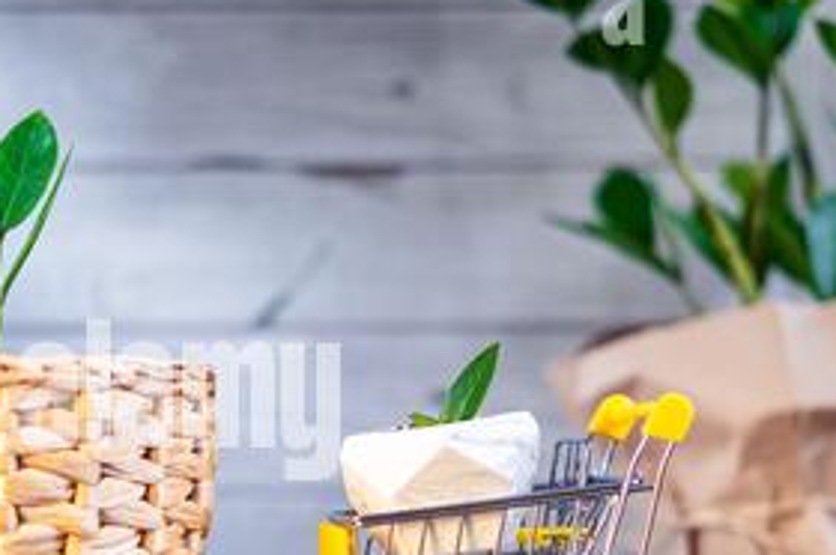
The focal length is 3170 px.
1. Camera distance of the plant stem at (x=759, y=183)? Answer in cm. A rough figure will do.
139 cm
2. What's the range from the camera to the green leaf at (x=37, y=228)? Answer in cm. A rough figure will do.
99 cm
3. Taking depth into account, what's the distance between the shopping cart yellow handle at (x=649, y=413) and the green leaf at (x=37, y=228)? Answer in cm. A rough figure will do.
22 cm
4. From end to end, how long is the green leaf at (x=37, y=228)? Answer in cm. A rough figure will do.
5 cm
